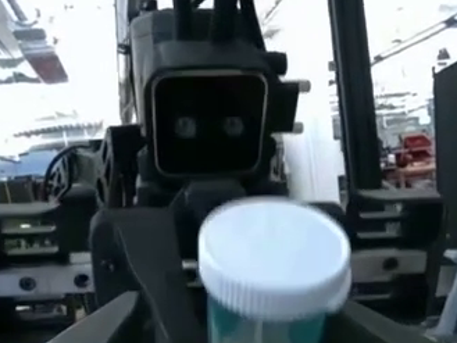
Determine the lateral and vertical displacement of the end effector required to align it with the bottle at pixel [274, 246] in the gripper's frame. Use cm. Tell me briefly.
It needs 0.5 centimeters right and 2.4 centimeters up.
